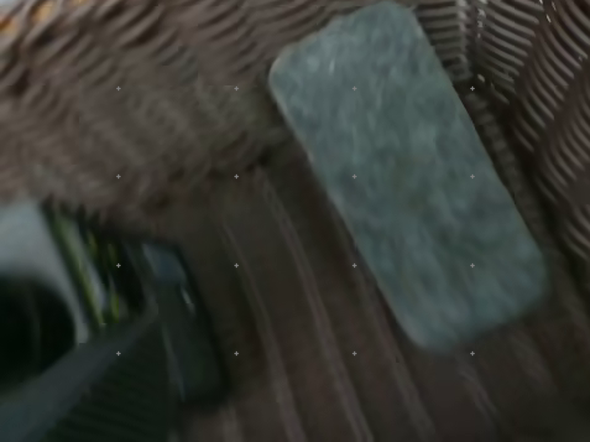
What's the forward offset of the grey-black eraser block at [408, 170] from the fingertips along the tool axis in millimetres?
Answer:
around 144mm
